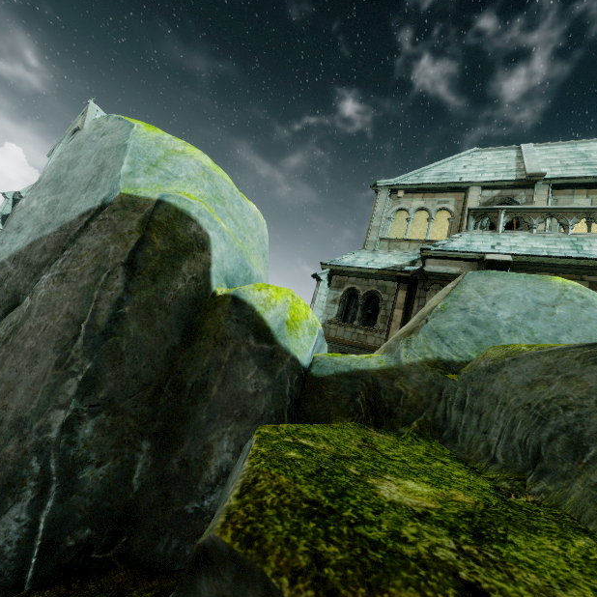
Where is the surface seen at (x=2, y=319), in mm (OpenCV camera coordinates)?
(-2207, 156, 2278)

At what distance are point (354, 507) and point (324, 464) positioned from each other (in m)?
0.31

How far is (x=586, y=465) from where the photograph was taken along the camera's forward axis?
104cm

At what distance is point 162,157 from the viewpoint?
2.69 meters

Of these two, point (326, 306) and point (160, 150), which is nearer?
point (160, 150)

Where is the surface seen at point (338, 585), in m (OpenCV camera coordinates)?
(0.06, 0.42, 0.45)

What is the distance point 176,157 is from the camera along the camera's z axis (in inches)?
108

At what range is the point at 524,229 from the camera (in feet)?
44.4

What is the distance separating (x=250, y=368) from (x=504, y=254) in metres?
10.9

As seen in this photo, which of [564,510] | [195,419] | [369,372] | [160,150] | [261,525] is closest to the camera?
[261,525]

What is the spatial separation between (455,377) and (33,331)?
2.69m

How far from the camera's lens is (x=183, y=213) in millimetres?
2459

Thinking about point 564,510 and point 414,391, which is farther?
point 414,391

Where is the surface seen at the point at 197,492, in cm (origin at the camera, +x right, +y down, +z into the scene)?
(-59, 113, 179)

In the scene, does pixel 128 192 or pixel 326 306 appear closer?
pixel 128 192

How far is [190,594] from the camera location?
22.4 inches

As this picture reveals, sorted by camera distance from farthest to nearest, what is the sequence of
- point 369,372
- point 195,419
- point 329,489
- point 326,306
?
point 326,306 > point 369,372 > point 195,419 > point 329,489

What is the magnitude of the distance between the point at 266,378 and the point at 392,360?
3.25ft

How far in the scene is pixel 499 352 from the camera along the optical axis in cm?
179

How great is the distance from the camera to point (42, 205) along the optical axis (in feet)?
8.93

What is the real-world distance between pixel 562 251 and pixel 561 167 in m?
7.92

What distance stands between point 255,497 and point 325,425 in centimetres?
127

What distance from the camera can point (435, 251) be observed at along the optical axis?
11191mm
